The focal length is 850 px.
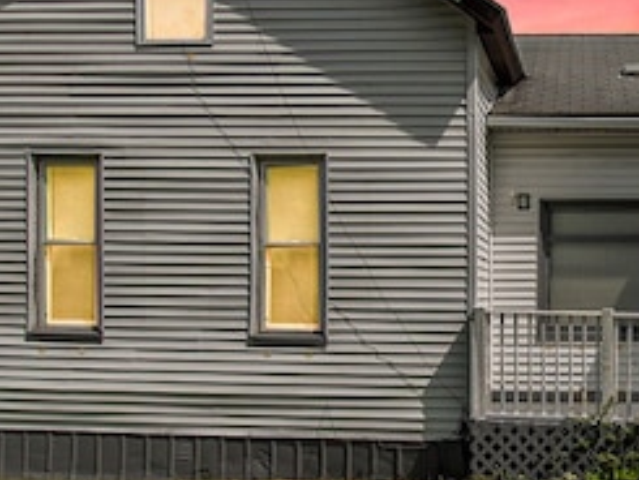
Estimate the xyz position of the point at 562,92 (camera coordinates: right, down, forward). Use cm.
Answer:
(290, -178, 996)

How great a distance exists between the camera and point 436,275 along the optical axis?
8.38m

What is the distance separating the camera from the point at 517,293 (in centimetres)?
936

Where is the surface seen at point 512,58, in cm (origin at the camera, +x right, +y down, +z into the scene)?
(221, -208, 962)

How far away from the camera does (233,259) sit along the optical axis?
29.6 feet

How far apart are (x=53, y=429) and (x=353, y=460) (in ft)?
10.3

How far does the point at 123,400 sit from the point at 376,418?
2.62m

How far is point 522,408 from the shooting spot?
26.3 ft

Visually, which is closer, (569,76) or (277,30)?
(277,30)

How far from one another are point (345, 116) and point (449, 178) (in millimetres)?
1224

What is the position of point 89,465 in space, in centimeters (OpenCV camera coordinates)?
(-224, 231, 939)

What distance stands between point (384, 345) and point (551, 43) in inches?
254

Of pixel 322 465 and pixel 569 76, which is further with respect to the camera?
pixel 569 76

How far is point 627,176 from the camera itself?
915cm

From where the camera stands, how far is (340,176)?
871 centimetres

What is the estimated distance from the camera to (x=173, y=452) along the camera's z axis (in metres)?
9.15

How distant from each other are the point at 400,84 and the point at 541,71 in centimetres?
333

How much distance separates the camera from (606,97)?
31.6 ft

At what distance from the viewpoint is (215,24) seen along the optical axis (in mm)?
9167

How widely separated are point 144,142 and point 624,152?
510cm
